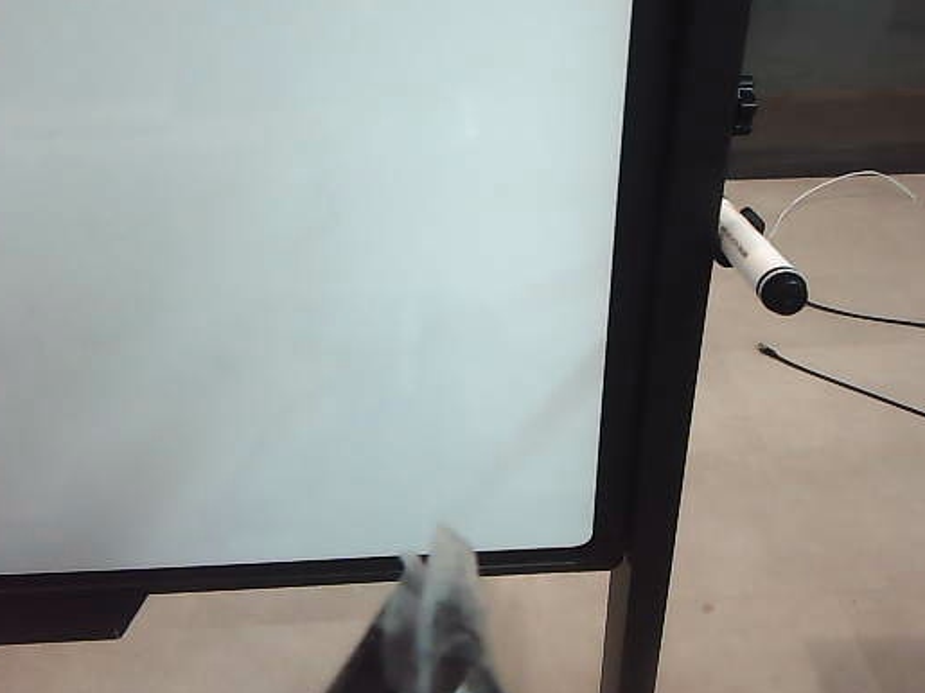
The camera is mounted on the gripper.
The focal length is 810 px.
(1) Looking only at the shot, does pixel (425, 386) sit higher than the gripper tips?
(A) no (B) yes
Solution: B
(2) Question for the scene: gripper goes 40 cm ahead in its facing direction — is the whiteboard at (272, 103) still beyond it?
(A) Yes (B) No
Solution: B
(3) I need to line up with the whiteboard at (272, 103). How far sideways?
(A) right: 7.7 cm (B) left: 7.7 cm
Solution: B
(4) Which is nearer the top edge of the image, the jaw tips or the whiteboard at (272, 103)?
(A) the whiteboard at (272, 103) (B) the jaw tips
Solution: A
